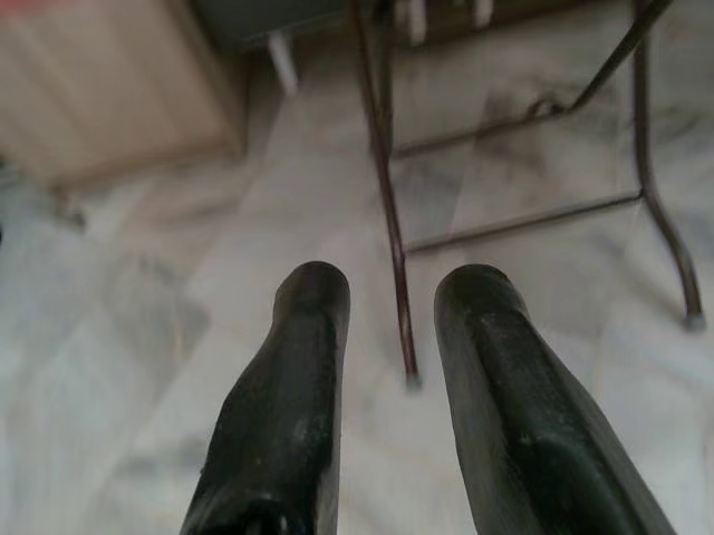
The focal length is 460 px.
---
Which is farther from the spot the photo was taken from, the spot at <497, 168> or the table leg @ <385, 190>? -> the spot at <497, 168>
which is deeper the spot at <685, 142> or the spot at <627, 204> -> the spot at <685, 142>
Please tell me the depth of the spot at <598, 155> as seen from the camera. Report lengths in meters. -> 0.939 meters
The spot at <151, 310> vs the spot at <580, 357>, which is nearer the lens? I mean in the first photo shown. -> the spot at <580, 357>
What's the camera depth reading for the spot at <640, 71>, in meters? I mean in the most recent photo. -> 0.671 meters
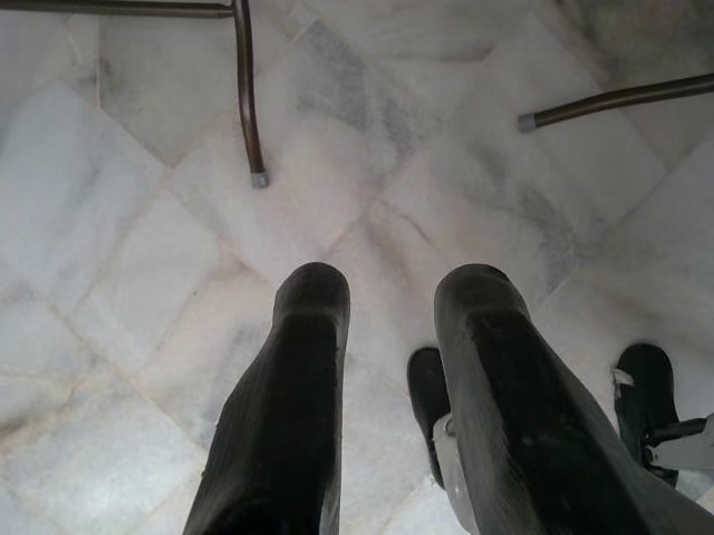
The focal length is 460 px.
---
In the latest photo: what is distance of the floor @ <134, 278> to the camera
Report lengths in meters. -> 0.663 meters
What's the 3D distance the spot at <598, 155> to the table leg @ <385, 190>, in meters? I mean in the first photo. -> 0.531 meters
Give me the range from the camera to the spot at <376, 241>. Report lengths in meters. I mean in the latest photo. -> 0.647 meters
